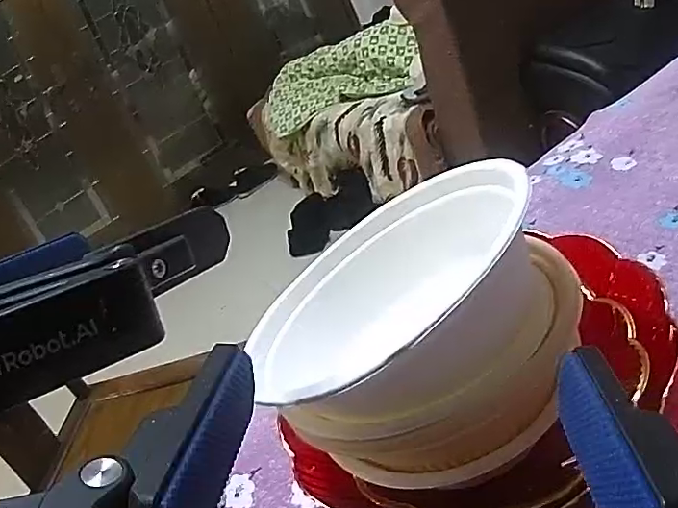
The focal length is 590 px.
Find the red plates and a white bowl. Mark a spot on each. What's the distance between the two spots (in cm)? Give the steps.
Red plates: pixel (625, 308), depth ≈ 28.5 cm
White bowl: pixel (414, 289), depth ≈ 29.3 cm
Gap in the image plane ≈ 11.0 cm
Depth gap = 29.3 - 28.5 = 0.8 cm
Total distance = √(gap in the image plane² + depth gap²) = √(11.0² + 0.8²) = 11.0 cm
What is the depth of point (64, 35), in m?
2.601
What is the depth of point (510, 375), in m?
0.204
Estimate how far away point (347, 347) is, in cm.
27.7
